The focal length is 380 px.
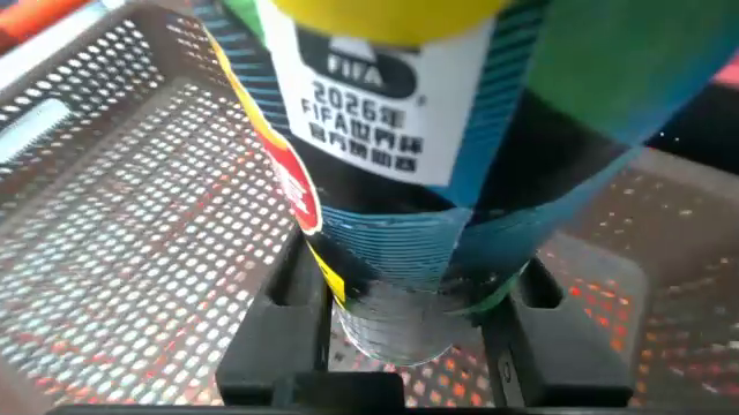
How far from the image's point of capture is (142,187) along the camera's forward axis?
337mm

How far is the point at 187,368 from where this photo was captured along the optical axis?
0.881 feet

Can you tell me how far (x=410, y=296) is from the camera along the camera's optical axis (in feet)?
0.239

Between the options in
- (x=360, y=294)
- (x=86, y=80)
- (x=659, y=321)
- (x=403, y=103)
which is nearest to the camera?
(x=403, y=103)

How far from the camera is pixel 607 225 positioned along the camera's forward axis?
0.906 feet

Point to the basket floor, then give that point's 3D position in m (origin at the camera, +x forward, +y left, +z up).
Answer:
(116, 265), at (0.307, 0.207, -0.043)

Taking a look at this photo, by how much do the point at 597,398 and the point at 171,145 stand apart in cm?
37.7

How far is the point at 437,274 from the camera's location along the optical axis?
0.065 meters

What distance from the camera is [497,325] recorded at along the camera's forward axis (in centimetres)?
9.0

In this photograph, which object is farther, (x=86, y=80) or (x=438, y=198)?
(x=86, y=80)

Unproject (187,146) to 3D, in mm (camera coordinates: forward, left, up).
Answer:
(352, 169, 62)

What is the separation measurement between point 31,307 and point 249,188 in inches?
7.56

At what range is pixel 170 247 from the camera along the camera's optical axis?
1.023 ft

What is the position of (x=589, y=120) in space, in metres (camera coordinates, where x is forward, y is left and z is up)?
(0.040, -0.023, 0.010)

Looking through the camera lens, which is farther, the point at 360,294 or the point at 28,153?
the point at 28,153

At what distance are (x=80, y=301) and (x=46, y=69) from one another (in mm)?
192

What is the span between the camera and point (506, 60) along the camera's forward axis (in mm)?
35

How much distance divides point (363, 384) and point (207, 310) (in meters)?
0.260

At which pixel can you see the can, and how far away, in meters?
(393, 172), 0.046 meters
